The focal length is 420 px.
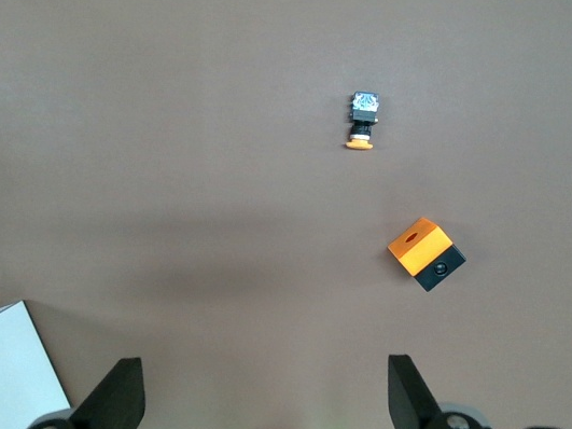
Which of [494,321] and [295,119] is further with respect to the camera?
[494,321]

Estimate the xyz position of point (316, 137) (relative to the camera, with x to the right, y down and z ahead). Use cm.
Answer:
(4.5, -11.4, 61.8)

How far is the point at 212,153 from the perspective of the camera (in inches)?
24.71

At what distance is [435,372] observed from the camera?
2.230ft

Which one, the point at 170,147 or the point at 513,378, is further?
the point at 513,378

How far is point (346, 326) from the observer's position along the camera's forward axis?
2.200ft

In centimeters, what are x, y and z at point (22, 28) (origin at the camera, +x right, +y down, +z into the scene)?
(-38.3, -27.0, 60.4)

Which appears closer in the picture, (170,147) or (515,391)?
(170,147)

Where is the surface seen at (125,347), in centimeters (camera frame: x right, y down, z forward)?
(-26.4, 21.9, 68.9)

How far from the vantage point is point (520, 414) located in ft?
2.258

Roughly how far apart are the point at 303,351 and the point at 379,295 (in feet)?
0.509

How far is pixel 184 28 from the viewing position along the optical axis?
1.957ft

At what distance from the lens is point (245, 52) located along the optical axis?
23.60 inches

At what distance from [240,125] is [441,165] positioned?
305 millimetres

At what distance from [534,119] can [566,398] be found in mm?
464

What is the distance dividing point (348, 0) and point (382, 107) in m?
0.156

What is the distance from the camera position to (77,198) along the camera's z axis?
647 millimetres

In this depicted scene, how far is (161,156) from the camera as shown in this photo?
63.1cm

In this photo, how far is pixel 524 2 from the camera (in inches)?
22.61

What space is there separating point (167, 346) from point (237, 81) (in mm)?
436

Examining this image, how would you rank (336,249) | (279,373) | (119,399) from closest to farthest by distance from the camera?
(119,399)
(336,249)
(279,373)

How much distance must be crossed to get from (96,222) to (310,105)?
37.7 centimetres

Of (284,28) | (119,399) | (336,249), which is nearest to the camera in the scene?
(119,399)
